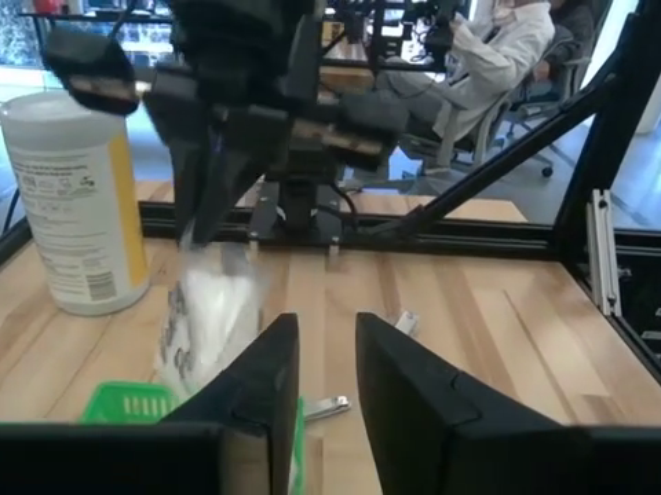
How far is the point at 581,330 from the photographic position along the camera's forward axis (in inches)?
20.08

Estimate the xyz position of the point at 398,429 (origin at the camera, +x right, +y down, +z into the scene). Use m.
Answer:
(0.011, 0.031, 0.076)

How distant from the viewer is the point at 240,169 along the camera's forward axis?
220 mm

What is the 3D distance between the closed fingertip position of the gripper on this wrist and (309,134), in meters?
0.149

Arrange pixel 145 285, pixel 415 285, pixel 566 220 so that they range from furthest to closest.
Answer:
1. pixel 566 220
2. pixel 415 285
3. pixel 145 285

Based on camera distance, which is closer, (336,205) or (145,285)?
(145,285)

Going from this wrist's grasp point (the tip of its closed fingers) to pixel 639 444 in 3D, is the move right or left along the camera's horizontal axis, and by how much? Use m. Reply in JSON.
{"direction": "right", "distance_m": 0.024}

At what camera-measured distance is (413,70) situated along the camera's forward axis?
1850 millimetres

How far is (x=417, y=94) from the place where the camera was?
6.678ft

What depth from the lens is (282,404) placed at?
0.066 metres

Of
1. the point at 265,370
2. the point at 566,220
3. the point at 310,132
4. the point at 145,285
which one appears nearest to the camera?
the point at 265,370

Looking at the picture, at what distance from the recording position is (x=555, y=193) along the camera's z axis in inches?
116.60

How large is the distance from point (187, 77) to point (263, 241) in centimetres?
38.5

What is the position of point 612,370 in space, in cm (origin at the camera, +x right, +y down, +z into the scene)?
(27.6, 12.2, 45.9)

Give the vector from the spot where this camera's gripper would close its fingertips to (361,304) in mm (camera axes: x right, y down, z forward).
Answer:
(34, 45, 406)

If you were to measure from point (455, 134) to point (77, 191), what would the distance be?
1.964 meters

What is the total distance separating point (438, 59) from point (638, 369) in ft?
5.336

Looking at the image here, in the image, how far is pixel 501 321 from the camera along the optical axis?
51.2 cm

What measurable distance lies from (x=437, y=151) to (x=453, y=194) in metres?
1.732

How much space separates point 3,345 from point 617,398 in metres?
0.589

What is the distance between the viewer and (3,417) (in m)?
0.346

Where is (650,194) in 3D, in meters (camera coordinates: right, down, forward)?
(2.035, -0.337, 3.009)

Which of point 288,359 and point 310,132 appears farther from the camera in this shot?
point 310,132

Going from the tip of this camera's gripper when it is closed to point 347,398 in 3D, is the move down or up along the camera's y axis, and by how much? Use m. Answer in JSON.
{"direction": "down", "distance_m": 0.116}

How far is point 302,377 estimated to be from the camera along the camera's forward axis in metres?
0.417

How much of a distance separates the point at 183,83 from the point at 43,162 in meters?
0.237

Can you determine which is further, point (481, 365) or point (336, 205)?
point (336, 205)
